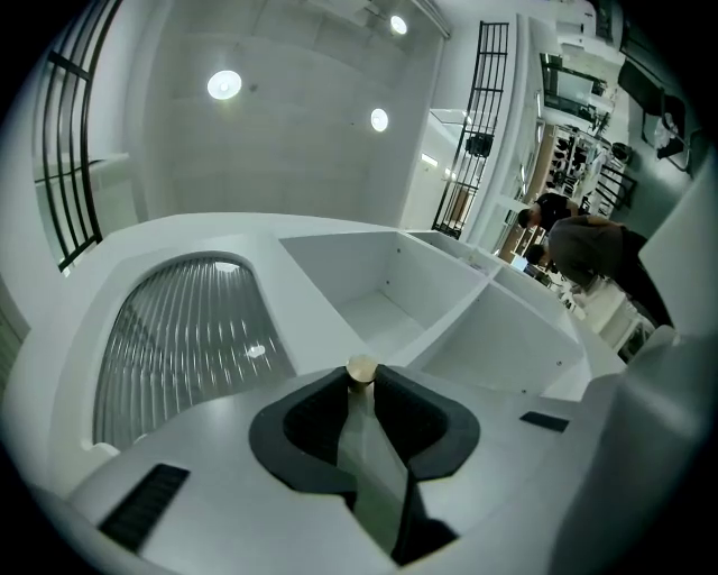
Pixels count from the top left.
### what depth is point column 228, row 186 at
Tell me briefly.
Approximately 3.20 m.

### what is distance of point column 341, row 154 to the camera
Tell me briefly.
Maybe 4.32 m.

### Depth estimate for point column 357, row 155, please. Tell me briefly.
Around 4.58 m.

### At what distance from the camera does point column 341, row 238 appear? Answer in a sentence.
Its depth is about 0.47 m.

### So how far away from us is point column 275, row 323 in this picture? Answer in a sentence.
It's 0.15 m away.

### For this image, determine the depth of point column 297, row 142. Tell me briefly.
3.48 m from the camera.

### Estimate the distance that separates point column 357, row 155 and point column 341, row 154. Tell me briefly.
Somewhere around 0.56 m.

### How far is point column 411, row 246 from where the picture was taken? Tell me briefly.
Depth: 0.55 m.

